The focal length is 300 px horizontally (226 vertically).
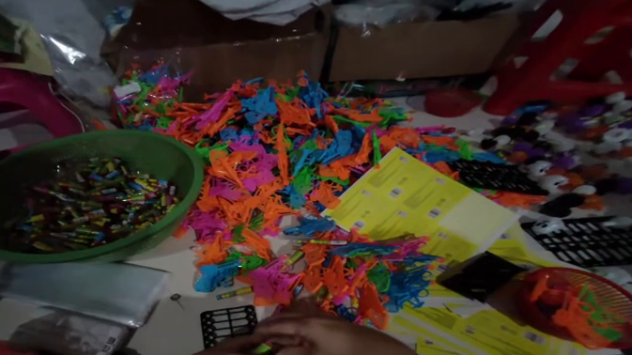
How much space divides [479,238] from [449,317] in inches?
7.83

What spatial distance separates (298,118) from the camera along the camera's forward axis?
0.584 metres

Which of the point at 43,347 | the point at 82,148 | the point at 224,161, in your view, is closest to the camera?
the point at 43,347

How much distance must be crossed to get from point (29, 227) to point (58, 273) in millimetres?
110

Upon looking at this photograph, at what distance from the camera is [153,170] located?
0.563m

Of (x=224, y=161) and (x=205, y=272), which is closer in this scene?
(x=205, y=272)

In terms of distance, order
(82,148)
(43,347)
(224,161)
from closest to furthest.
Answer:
(43,347) < (224,161) < (82,148)

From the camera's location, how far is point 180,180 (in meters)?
0.541

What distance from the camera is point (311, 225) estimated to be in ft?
1.700

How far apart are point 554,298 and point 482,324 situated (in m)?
0.107

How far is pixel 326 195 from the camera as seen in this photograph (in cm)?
57.2

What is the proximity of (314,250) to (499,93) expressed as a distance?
32.64 inches

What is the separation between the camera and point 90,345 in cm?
27.6

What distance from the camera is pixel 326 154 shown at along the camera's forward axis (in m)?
0.570

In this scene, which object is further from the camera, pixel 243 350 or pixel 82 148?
pixel 82 148

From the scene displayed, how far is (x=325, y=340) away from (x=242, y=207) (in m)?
0.339

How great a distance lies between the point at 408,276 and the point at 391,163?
26.1cm

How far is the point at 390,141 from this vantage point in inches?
25.08

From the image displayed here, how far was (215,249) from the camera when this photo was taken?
46.3 cm

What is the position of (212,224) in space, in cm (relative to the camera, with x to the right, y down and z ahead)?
(-18.4, 10.5, 50.6)

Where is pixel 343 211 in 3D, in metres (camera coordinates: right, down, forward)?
(0.048, 0.081, 0.557)

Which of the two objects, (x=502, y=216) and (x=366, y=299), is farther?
(x=502, y=216)

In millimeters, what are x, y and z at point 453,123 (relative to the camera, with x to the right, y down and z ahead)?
(344, -170, 977)
